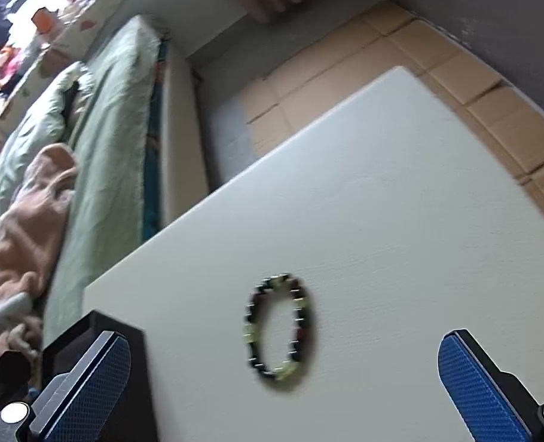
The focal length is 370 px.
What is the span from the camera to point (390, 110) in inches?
10.94

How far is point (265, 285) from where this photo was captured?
0.877ft

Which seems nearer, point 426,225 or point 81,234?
point 426,225

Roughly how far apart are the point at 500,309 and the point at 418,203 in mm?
89

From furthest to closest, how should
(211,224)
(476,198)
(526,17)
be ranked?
(526,17) > (211,224) > (476,198)

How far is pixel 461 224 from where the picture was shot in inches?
7.94

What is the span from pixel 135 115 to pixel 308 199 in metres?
0.71

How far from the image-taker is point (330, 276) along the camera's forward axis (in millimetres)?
242

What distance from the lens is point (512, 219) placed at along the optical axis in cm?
18.2

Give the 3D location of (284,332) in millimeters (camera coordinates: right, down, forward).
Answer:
(8, 76, 241)

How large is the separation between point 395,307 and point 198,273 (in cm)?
17.8

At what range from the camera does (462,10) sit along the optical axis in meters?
0.71

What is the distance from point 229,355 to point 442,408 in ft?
0.51

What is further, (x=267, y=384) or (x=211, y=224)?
(x=211, y=224)

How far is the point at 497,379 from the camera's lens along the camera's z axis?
0.239 ft

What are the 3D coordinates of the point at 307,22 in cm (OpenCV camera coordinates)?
(14.4, -83.1, 138.4)

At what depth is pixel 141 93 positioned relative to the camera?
0.94 meters

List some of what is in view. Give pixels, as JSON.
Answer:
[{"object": "bracelet", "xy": [278, 332]}]
